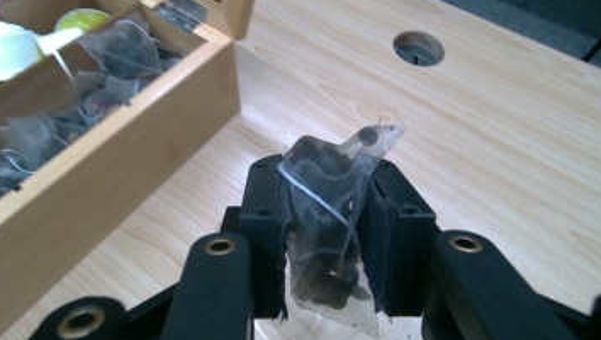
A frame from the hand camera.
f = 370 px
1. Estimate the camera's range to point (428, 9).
15.3 inches.
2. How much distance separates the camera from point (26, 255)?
7.5 inches.
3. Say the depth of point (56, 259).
8.4 inches.
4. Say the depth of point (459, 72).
13.5 inches.
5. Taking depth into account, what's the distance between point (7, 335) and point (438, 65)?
15.0 inches.
